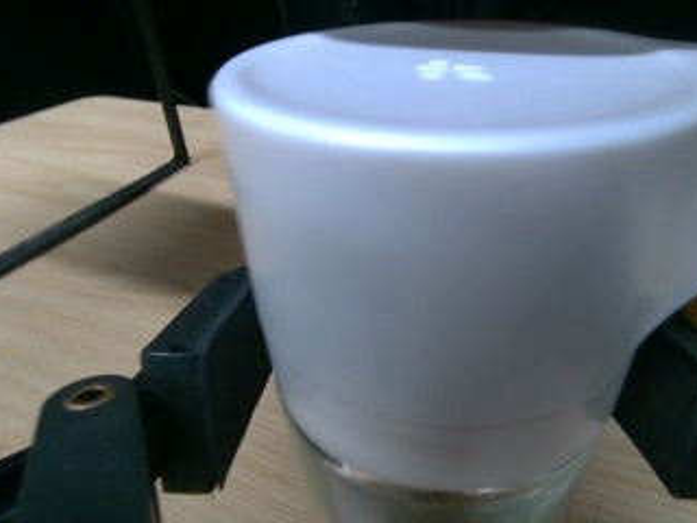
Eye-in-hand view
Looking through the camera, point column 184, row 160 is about 291 mm away.
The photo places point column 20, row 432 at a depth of 143 mm.
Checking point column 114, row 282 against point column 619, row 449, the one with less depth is point column 619, row 449.
